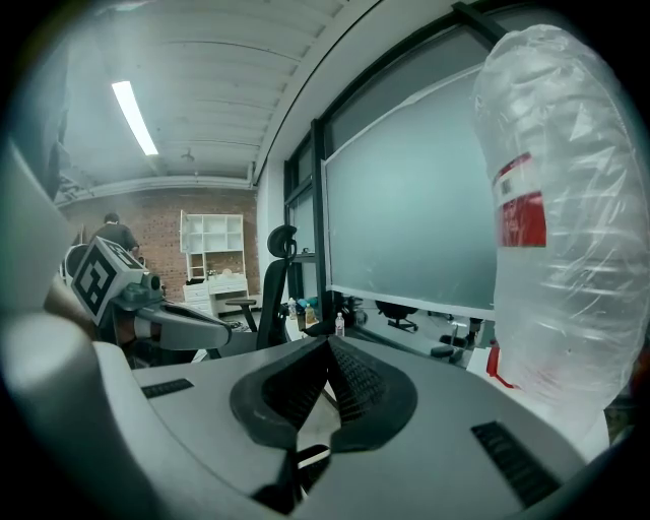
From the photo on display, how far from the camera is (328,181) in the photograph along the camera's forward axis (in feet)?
4.528

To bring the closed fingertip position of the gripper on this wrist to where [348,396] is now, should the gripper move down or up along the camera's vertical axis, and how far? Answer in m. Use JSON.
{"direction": "down", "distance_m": 0.025}

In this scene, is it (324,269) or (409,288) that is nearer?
(409,288)

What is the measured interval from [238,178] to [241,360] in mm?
3538

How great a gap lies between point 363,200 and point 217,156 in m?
2.653

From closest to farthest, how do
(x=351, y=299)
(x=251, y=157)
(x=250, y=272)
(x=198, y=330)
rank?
1. (x=198, y=330)
2. (x=351, y=299)
3. (x=251, y=157)
4. (x=250, y=272)

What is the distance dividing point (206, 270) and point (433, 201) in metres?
3.226

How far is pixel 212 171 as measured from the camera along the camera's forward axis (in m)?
2.294

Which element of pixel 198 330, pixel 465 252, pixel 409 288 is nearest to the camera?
pixel 198 330

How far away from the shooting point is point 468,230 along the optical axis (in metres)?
0.530

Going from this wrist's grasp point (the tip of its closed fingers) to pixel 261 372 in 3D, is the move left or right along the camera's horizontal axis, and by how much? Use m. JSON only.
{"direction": "left", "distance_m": 0.023}

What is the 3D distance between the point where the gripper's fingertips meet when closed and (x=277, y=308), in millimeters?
734

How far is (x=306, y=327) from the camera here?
4.429 feet

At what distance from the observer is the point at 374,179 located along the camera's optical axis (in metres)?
0.940

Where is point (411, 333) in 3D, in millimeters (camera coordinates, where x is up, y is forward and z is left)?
(-494, 875, -536)

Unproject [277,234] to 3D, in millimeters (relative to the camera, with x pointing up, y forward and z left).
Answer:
(120, 731, 258)

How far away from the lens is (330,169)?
1332mm

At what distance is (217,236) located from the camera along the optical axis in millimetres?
2364

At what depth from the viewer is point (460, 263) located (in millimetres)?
572

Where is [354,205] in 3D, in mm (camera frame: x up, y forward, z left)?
(401, 1122, -191)

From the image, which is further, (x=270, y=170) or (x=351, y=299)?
(x=270, y=170)

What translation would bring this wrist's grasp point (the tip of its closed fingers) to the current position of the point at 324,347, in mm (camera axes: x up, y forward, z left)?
(-8, -10, -3)

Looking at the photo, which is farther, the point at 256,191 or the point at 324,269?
the point at 256,191

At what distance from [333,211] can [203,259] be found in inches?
95.76

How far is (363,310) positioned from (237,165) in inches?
124.52

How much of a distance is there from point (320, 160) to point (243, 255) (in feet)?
7.271

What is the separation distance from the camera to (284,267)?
0.775 m
